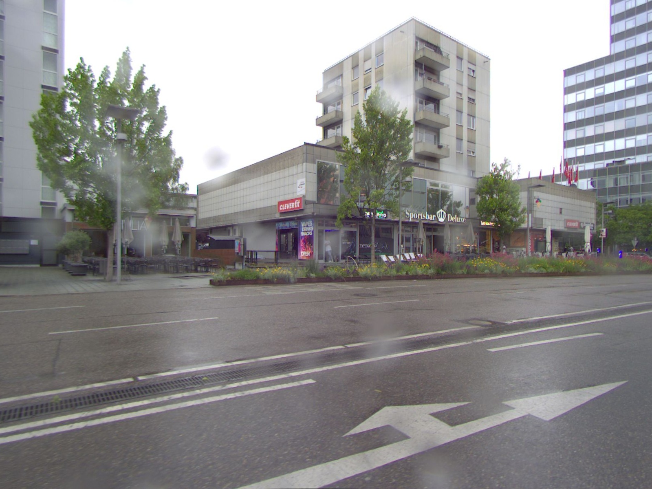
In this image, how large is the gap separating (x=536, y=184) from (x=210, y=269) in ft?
117

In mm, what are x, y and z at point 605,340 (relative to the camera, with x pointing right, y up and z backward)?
(4460, -1473, -6529)

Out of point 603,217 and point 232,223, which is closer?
point 232,223

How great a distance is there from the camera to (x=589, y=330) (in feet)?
24.0

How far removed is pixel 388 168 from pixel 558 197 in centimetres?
2568

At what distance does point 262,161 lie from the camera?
3108 cm

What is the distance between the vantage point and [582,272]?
74.3ft

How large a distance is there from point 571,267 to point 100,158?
2454 cm

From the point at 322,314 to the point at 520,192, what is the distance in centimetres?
3667

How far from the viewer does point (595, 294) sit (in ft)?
41.7

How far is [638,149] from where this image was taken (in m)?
73.9

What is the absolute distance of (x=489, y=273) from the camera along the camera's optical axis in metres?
20.4

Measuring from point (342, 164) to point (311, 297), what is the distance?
51.0 feet

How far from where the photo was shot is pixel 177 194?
2796 inches

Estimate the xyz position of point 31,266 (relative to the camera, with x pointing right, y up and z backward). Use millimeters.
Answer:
(-19693, -1391, -26289)

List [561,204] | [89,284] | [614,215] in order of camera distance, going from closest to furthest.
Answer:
[89,284] < [561,204] < [614,215]

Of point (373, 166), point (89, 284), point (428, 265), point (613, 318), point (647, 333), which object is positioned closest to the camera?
point (647, 333)

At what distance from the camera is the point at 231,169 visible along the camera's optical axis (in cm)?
3576

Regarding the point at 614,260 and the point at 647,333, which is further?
the point at 614,260

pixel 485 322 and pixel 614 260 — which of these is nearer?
pixel 485 322

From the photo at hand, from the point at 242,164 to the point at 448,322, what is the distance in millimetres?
29272

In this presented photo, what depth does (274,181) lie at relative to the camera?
29.6m

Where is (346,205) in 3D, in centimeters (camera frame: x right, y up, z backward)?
(125, 226, -2428)
